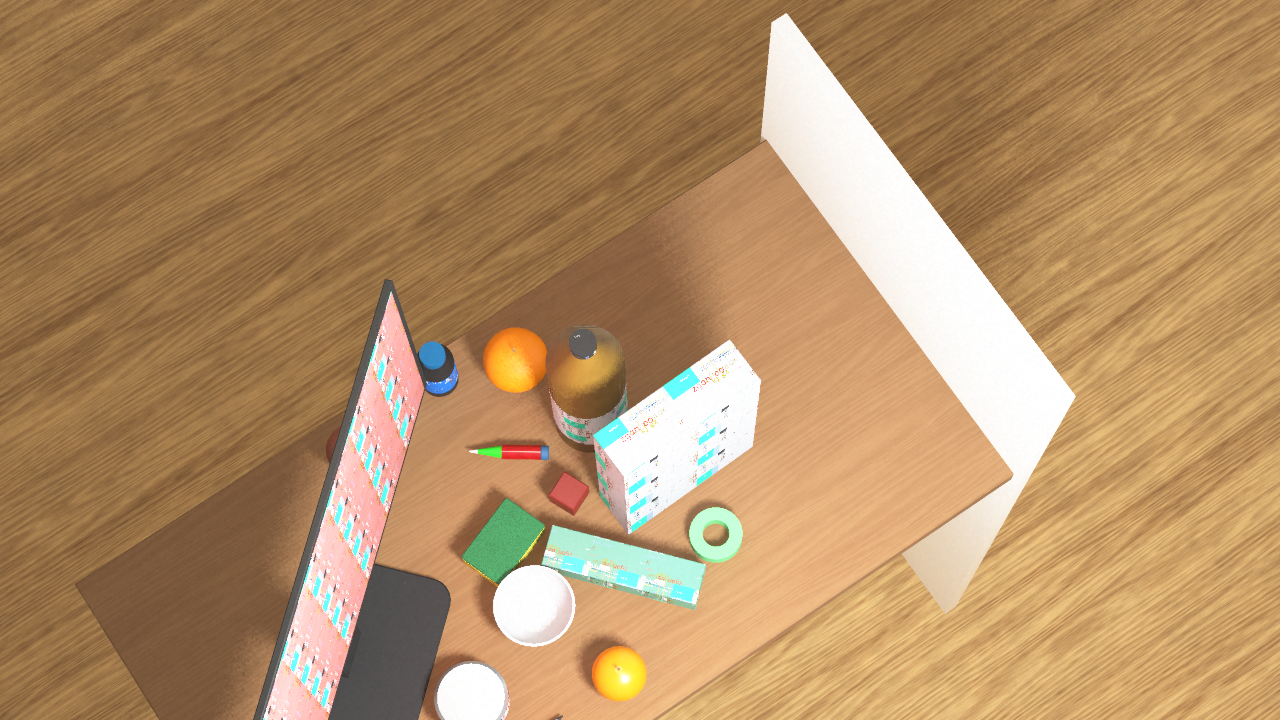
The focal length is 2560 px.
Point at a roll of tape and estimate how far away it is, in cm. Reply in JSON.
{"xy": [708, 520], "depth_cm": 300.2}
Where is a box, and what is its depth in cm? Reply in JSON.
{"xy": [624, 567], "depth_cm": 296.8}
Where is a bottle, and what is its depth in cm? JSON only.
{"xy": [438, 369], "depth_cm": 298.4}
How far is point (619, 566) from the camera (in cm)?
296.8
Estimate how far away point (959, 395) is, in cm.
304.6
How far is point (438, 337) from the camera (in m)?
3.976
